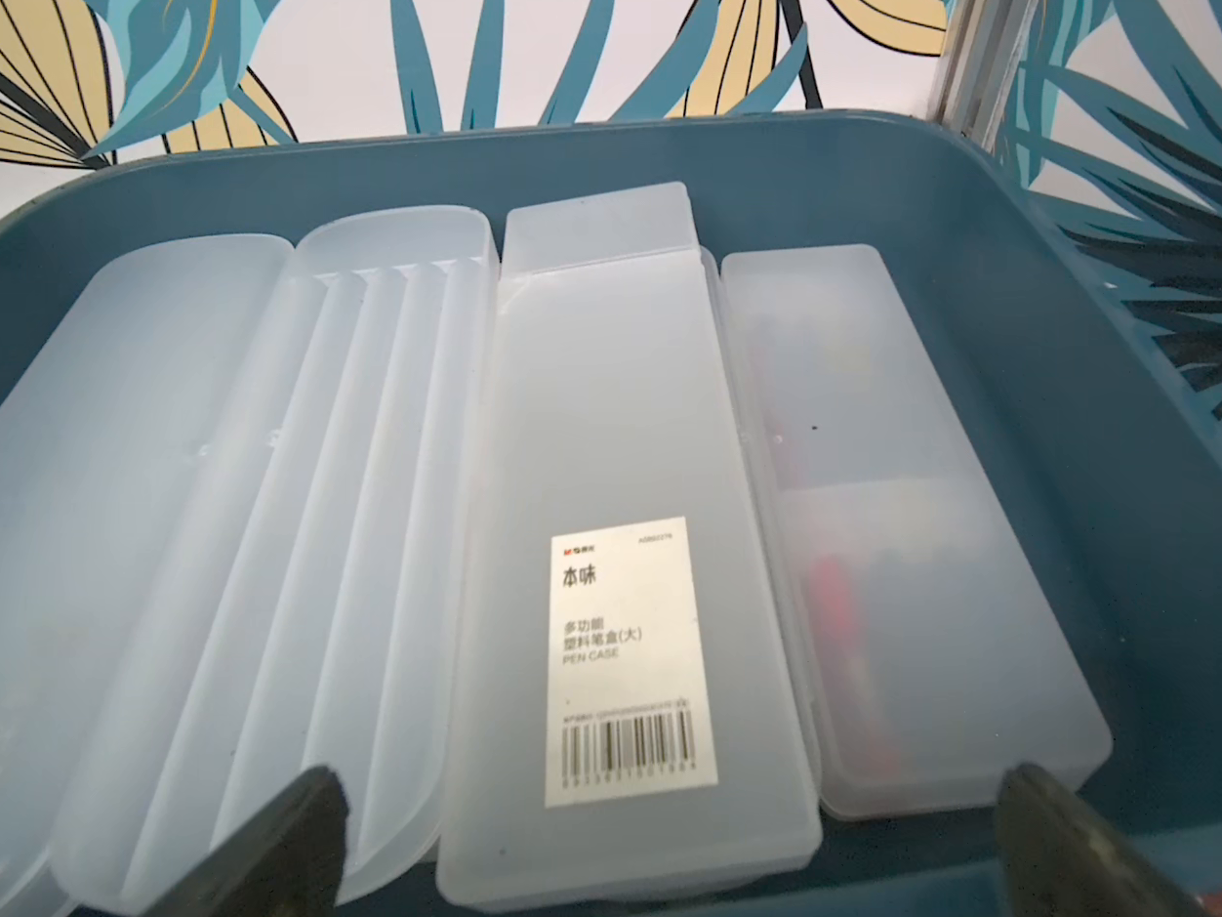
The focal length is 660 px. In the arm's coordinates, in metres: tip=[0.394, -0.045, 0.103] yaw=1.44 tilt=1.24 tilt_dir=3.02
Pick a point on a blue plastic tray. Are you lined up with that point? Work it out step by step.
Blue plastic tray: at (1205, 612)
Where the gripper would land, going straight down: (671, 857)
Offset right in the image ≈ 0.122 m
Offset up in the image ≈ 0.047 m
Image right, in the arm's axes = (cos(yaw), sin(yaw)) = (cos(1.44), sin(1.44)) = (0.130, 0.991)
Image up, in the arm's axes = (-sin(yaw), cos(yaw)) = (-0.991, 0.130)
Move = offset right · image right + offset up · image up = 0.122 · (0.130, 0.991) + 0.047 · (-0.991, 0.130) = (-0.031, 0.127) m
Goal = tip + move = (0.394, -0.045) + (-0.031, 0.127) = (0.363, 0.082) m
Length of the move = √((-0.031)² + 0.127²) = 0.131 m
Lined up (within 0.02 m)? 0.131 ≥ 0.02, so no
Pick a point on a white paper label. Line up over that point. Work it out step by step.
White paper label: at (627, 686)
Where the gripper would land, going straight down: (671, 857)
Offset right in the image ≈ -0.009 m
Offset up in the image ≈ 0.028 m
Image right, in the arm's axes = (cos(yaw), sin(yaw)) = (cos(1.44), sin(1.44)) = (0.130, 0.991)
Image up, in the arm's axes = (-sin(yaw), cos(yaw)) = (-0.991, 0.130)
Move = offset right · image right + offset up · image up = -0.009 · (0.130, 0.991) + 0.028 · (-0.991, 0.130) = (-0.029, -0.005) m
Goal = tip + move = (0.394, -0.045) + (-0.029, -0.005) = (0.365, -0.050) m
Length of the move = √((-0.029)² + (-0.005)²) = 0.029 m
Lined up already (within 0.02 m)? 0.029 ≥ 0.02, so no
